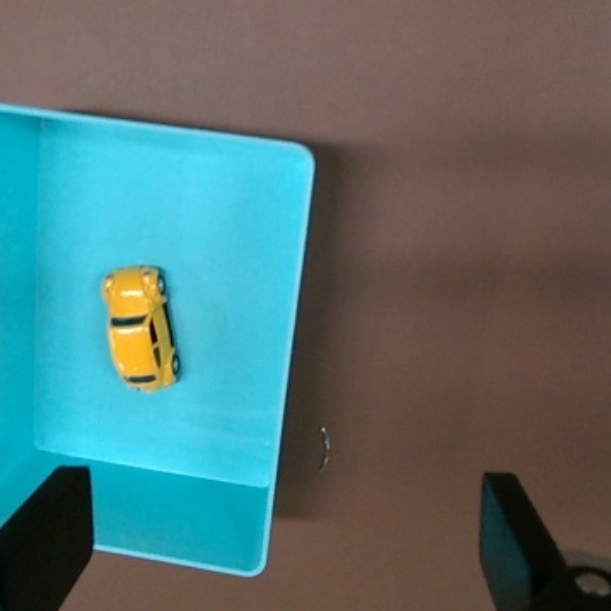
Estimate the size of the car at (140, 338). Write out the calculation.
Physical size ≈ 10.3 cm
Opposite edges: (127, 268), (151, 391)
Apparent size = √((151 − 127)² + (391 − 268)²) = 125 px
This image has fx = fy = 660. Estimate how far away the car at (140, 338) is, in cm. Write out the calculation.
Distance = focal length × physical size ÷ apparent size = 660 × 10.3 ÷ 125 = 54.4 cm
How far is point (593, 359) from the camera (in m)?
0.535
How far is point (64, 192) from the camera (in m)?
0.534
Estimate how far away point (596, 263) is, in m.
0.517
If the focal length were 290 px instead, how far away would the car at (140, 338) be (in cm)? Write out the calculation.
Distance = focal length × physical size ÷ apparent size = 290 × 10.3 ÷ 125 = 23.9 cm
